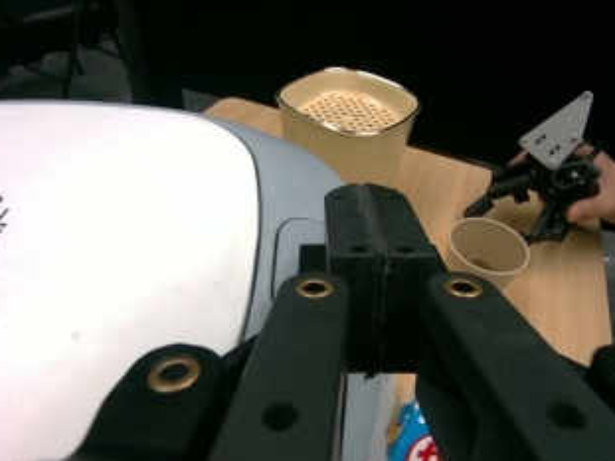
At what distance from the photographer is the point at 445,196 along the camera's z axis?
567 mm

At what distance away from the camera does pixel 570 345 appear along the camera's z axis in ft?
1.32

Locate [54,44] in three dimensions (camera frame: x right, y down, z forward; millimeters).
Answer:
(-1303, -961, 2272)

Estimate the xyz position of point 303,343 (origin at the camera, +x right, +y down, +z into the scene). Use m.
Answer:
(0.000, 0.017, 0.063)

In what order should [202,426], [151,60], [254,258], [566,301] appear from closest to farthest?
[202,426], [254,258], [566,301], [151,60]

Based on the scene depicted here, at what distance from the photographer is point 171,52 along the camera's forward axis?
1.38 metres

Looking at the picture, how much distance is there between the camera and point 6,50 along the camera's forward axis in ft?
6.87

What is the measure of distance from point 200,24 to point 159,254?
1.30 metres

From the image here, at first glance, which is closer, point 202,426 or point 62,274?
point 202,426

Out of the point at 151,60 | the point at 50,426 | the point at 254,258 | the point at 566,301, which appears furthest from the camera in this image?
the point at 151,60

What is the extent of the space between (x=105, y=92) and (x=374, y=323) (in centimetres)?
238.5

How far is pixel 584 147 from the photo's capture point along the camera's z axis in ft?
1.41

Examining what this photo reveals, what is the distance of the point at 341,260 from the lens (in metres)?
0.09

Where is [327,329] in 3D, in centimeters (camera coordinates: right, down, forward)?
(0.3, 1.5, 6.6)

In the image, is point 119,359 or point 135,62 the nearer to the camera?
point 119,359

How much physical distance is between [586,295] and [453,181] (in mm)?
225

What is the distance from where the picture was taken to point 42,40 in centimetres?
221.1

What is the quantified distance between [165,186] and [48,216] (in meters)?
0.04

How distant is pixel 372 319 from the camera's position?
87 mm

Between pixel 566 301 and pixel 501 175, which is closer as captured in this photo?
pixel 566 301

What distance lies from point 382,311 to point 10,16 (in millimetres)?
2094

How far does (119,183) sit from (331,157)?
327mm

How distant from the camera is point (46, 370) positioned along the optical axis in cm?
10.0
